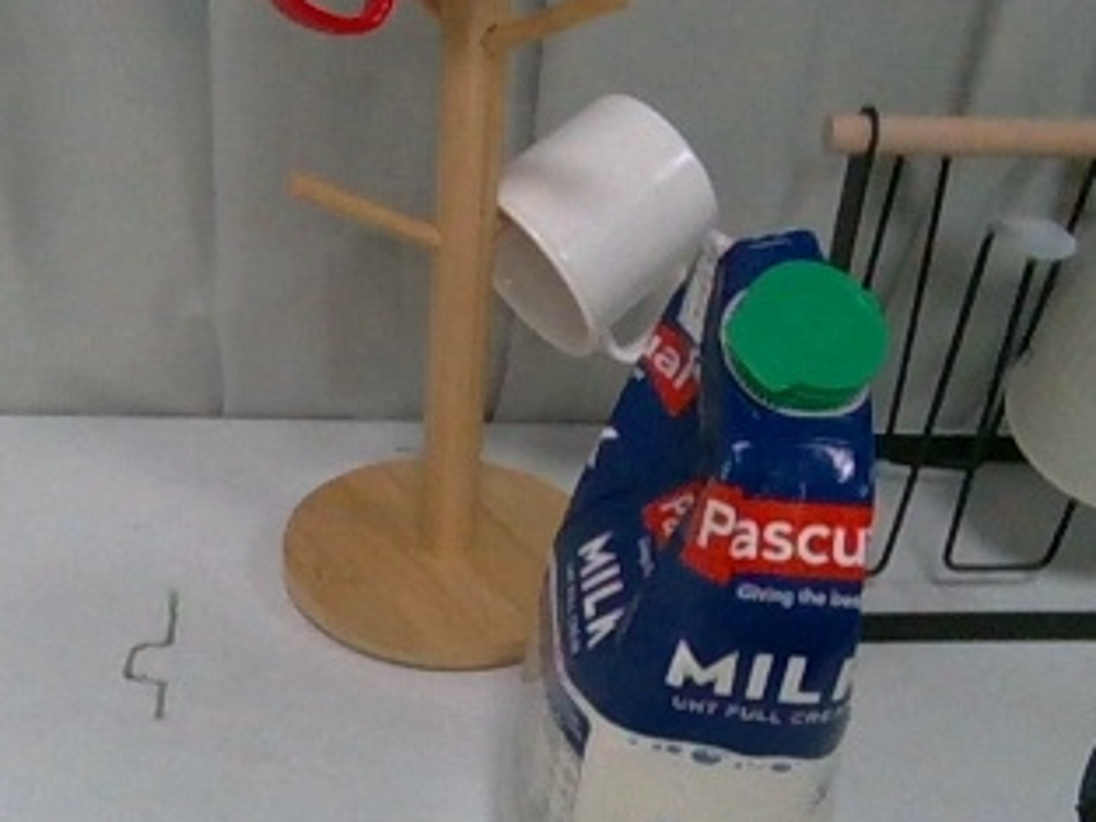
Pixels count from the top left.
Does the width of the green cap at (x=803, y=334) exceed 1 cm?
yes
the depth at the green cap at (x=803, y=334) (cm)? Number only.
27.8
